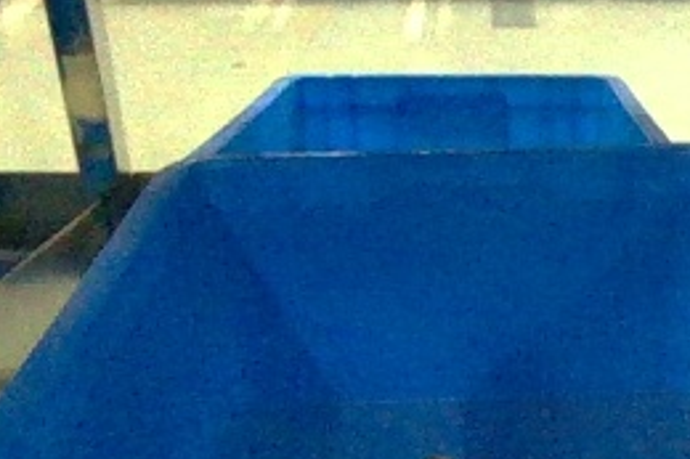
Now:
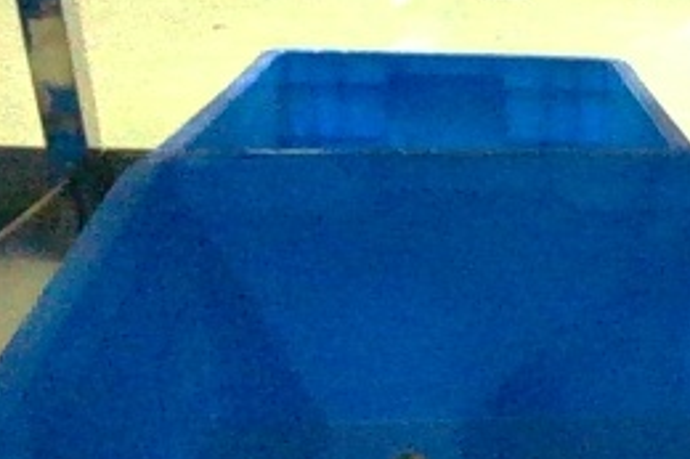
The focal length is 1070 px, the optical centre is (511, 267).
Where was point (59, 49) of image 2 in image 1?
[92, 82]
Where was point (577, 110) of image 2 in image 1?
[575, 125]
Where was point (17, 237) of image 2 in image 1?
[52, 253]
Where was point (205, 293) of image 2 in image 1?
[229, 283]
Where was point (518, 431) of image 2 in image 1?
[517, 408]
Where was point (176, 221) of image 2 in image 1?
[202, 218]
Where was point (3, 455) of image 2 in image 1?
[61, 395]
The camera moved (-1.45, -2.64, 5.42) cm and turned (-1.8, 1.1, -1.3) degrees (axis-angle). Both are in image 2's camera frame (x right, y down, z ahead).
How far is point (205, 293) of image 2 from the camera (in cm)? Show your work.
In image 1: (229, 283)
Lens distortion: small
Without the rotation = (229, 283) rotated by (1.8, -1.1, 1.3) degrees = (207, 243)
Disparity in y = 243 - 293 = -50 px
Pixels from centre = 243 - 267 = -24 px
Depth = (focal length * move down - pixels from centre * move ahead) / disparity = (1070 * (-2.64) - (-24) * 5.42) / (-50) = (-2824.8 - (-130.08)) / (-50) = -2694.72 / (-50) = 53.9 cm
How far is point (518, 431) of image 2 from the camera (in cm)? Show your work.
In image 1: (517, 408)
Lens distortion: small
Without the rotation = (517, 408) rotated by (1.8, -1.1, 1.3) degrees = (494, 374)
Disparity in y = 374 - 431 = -57 px
Pixels from centre = 374 - 267 = 107 px
Depth = (focal length * move down - pixels from centre * move ahead) / disparity = (1070 * (-2.64) - 107 * 5.42) / (-57) = (-2824.8 - 579.94) / (-57) = -3404.74 / (-57) = 59.7 cm
